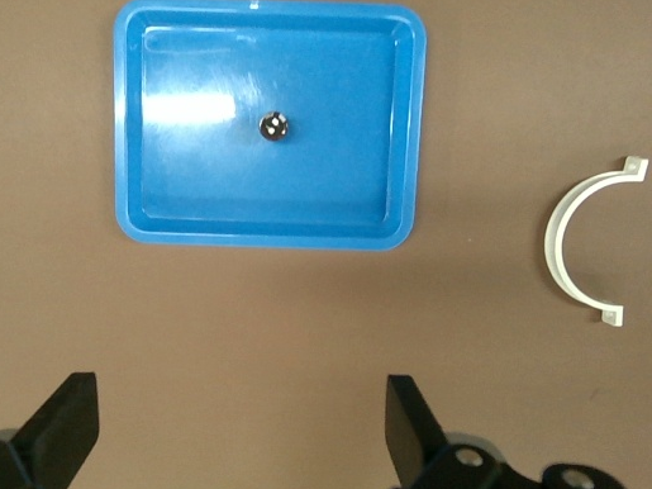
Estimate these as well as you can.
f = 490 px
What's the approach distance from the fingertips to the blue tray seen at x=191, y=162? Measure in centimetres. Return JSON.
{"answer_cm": 41.0}

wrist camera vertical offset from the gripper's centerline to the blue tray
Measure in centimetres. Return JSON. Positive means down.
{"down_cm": -8.9}

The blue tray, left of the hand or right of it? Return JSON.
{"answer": "left"}

